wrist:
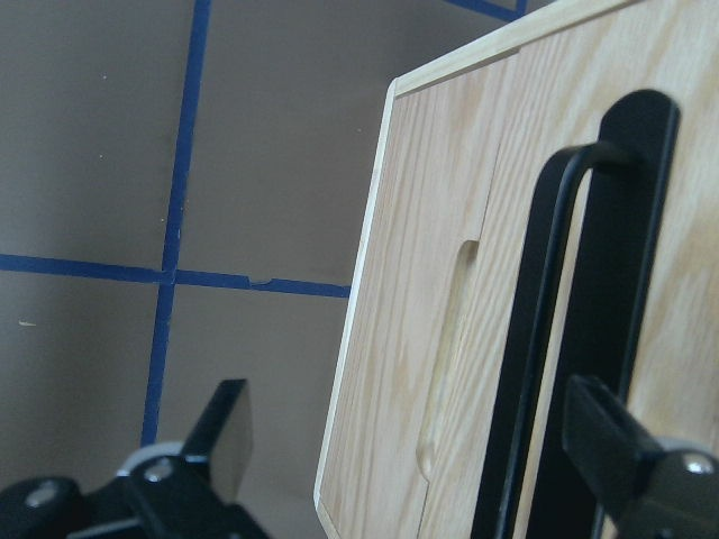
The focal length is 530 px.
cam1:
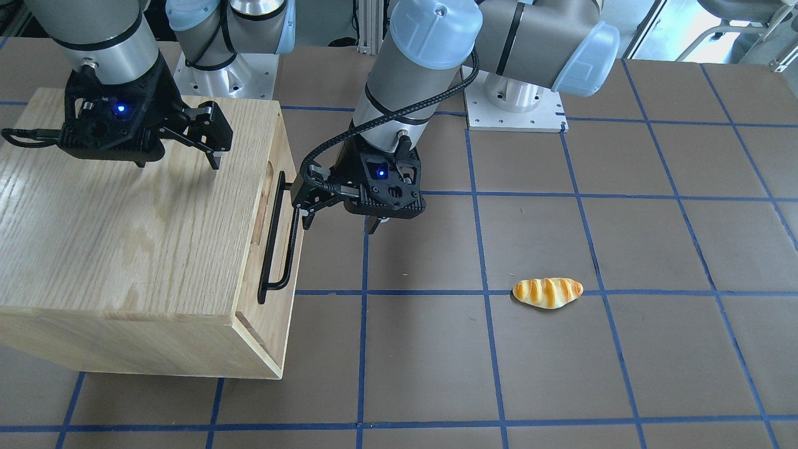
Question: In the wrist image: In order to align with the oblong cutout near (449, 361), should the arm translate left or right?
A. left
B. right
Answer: B.

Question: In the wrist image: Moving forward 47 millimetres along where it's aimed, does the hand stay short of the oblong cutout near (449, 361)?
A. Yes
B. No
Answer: A.

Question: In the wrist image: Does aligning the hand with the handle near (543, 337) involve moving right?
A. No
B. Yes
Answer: B.

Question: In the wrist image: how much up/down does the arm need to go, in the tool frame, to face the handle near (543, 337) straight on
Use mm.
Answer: 17 millimetres up

